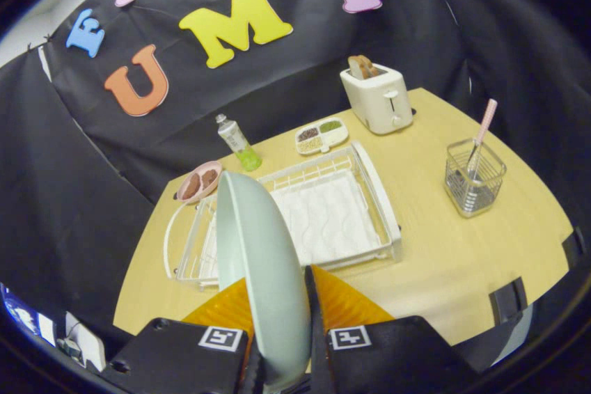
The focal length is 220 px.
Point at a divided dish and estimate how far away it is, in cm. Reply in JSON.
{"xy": [321, 135], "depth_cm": 69.5}
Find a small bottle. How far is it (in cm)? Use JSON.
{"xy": [238, 142], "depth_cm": 65.1}
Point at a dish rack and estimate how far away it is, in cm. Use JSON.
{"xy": [319, 214], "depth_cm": 43.6}
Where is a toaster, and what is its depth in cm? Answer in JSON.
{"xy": [378, 99], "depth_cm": 49.0}
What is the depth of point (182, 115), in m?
0.816
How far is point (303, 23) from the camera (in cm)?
61.3
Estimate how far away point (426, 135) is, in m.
0.504
